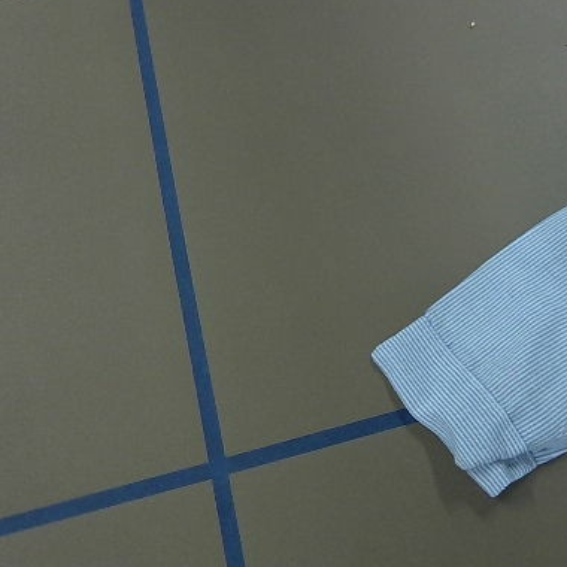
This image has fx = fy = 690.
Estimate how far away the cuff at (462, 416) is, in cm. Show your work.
Real span ≈ 11.2 cm
Endpoints: (393, 335), (515, 478)
Apparent span = √((515 − 393)² + (478 − 335)²) = 188 px
Distance from the camera = focal length × real span / apparent span = 690 × 11.2 / 188 = 41.1 cm
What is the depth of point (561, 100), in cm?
51.3
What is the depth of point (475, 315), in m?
0.45
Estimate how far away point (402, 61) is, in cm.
52.5
